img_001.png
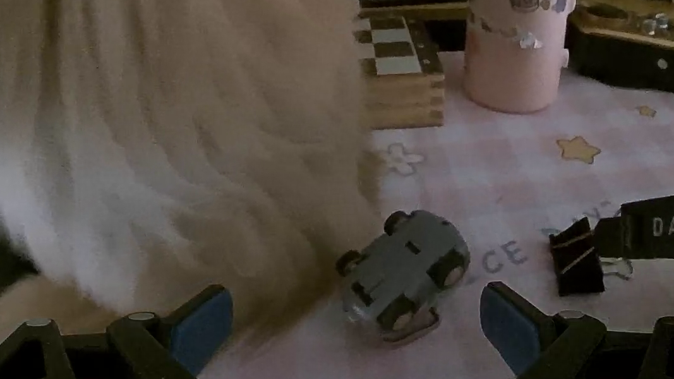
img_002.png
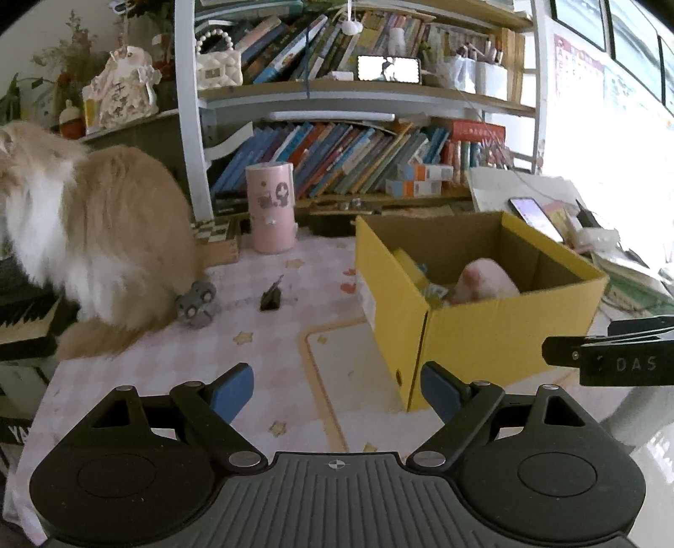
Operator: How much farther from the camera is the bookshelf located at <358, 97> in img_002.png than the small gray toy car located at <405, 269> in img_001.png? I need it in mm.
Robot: 497 mm.
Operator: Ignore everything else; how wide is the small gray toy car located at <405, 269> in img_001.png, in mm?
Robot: 63 mm.
